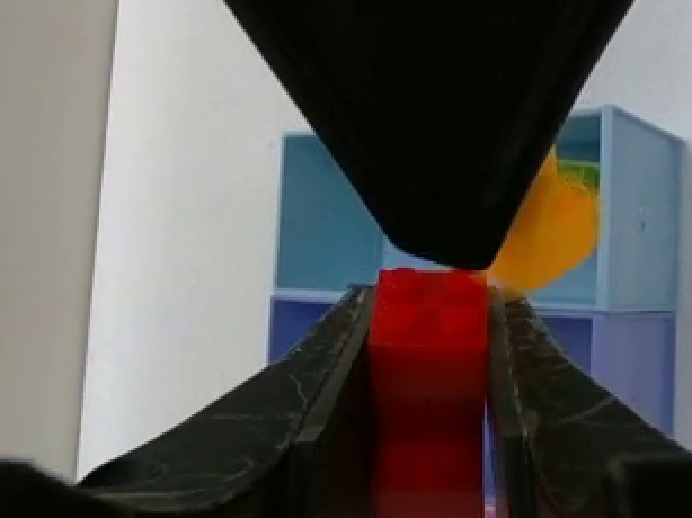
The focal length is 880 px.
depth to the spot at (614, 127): 0.303 meters
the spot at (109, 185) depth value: 0.623 meters
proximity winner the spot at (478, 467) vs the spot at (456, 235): the spot at (456, 235)
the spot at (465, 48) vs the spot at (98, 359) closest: the spot at (465, 48)
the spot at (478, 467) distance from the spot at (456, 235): 0.040 meters
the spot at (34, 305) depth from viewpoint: 0.604 meters
